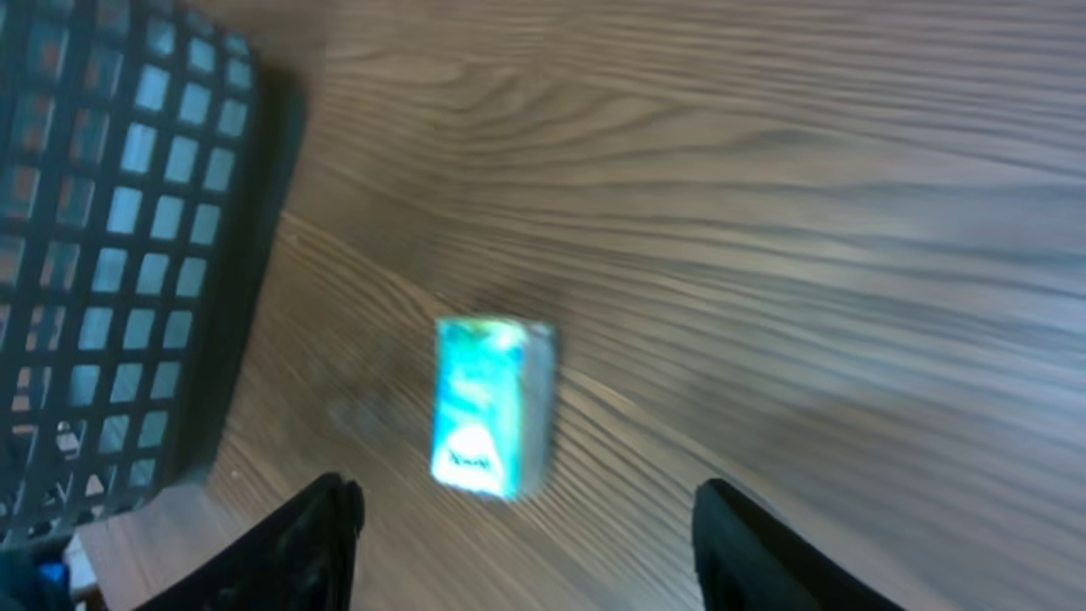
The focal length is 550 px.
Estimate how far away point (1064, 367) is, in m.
0.15
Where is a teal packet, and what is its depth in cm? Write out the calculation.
Location: (496, 350)
Opposite edges: (489, 494), (496, 317)
Apparent size = sqrt((496 - 489)^2 + (494 - 317)^2) = 177 px
True size ≈ 7.3 cm
Distance from the camera = focal length * true size / apparent size = 550 * 7.3 / 177 = 22.7 cm
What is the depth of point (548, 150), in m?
0.26
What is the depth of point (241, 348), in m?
0.41
